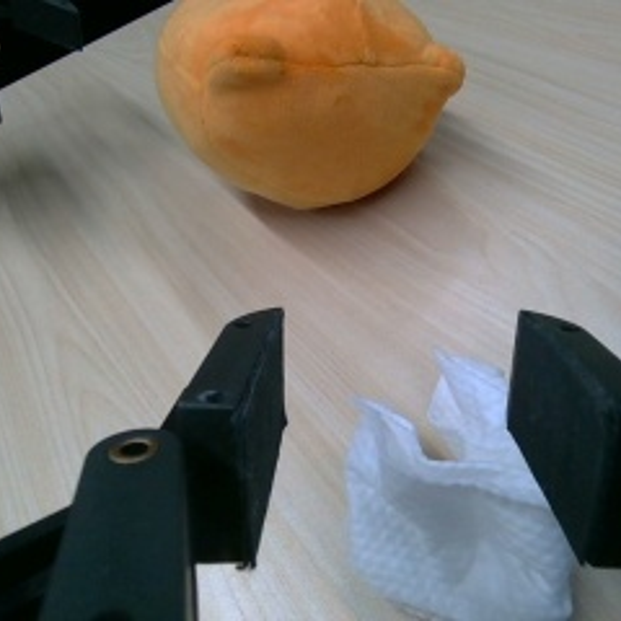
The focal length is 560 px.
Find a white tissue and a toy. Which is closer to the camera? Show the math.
White tissue: at (459, 549), depth: about 16.6 cm
Toy: at (309, 84), depth: about 22.4 cm
Comparison: 16.6 < 22.4
Answer: white tissue
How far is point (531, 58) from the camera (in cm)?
34.3
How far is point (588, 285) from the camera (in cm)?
22.5
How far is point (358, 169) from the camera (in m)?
0.259
